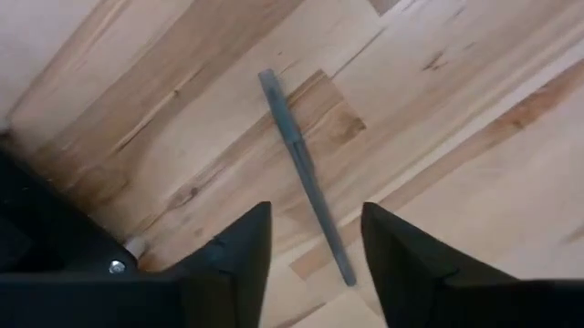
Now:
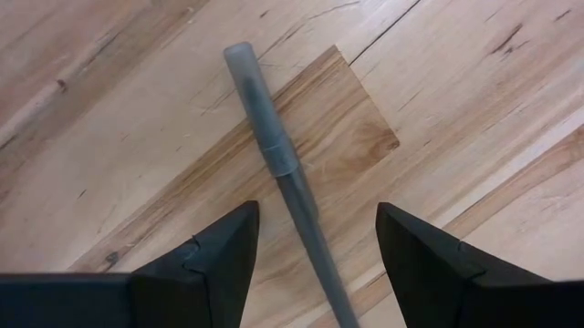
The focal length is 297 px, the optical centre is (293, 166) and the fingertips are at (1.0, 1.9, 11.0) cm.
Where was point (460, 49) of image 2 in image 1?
[401, 68]
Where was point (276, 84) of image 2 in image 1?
[287, 91]
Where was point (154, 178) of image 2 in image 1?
[221, 142]
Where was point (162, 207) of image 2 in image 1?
[223, 161]
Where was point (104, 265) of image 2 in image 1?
[189, 196]
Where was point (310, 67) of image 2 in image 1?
[307, 81]
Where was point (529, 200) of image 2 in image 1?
[466, 170]
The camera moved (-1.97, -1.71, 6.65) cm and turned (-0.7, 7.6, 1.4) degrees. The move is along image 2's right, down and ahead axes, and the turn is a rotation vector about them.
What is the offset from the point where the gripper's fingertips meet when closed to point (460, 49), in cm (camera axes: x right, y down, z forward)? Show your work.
Match in image 1: (401, 68)
Lens distortion: small
With the camera's turn undone = (401, 68) rotated by (0.7, -7.6, -1.4) degrees = (356, 66)
Disparity in x = 356 - 460 = -104 px
Pixels from centre = 356 - 293 = 63 px
Depth = (focal length × move right - pixels from centre × move ahead) / disparity = (297 × (-1.97) - 63 × 6.65) / (-104) = (-585.09 - 418.95) / (-104) = -1004.04 / (-104) = 9.7 cm
Right of the camera = (x - centre x) × depth / focal length = (460 - 293) × 9.7 / 297 = 5.5 cm
Down from the camera = (y - centre y) × depth / focal length = (49 - 166) × 9.7 / 297 = -3.8 cm
From the fingertips = (right, down, depth) - fingertips = (5.5, -3.8, 9.7) - (1.0, 1.9, 11.0) = (4.5, -5.7, -1.3) cm
Between the fingers? no
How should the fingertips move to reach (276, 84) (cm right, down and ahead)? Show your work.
Match in image 1: (287, 91)
Lens distortion: small
With the camera's turn undone = (287, 91) rotated by (0.7, -7.6, -1.4) degrees = (245, 87)
Disparity in x = 245 - 276 = -31 px
Pixels from centre = 245 - 293 = -48 px
Depth = (focal length × move right - pixels from centre × move ahead) / disparity = (297 × (-1.97) - (-48) × 6.65) / (-31) = (-585.09 - (-319.2)) / (-31) = -265.89 / (-31) = 8.6 cm
Right of the camera = (x - centre x) × depth / focal length = (276 - 293) × 8.6 / 297 = -0.5 cm
Down from the camera = (y - centre y) × depth / focal length = (84 - 166) × 8.6 / 297 = -2.4 cm
From the fingertips = (right, down, depth) - fingertips = (-0.5, -2.4, 8.6) - (1.0, 1.9, 11.0) = (-1.5, -4.3, -2.4) cm
Between the fingers? no
